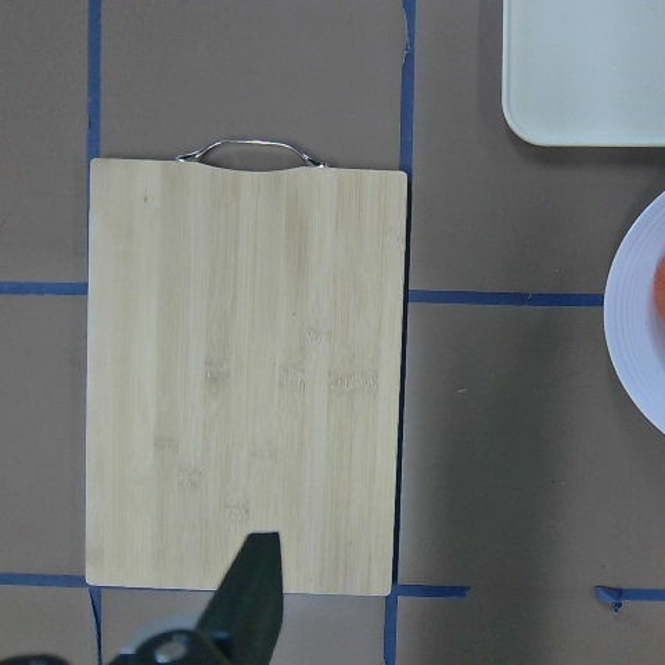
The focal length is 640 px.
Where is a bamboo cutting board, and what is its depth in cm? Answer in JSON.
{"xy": [245, 311], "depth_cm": 49.6}
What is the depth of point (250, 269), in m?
0.495
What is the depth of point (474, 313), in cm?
50.8
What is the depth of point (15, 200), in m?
0.500
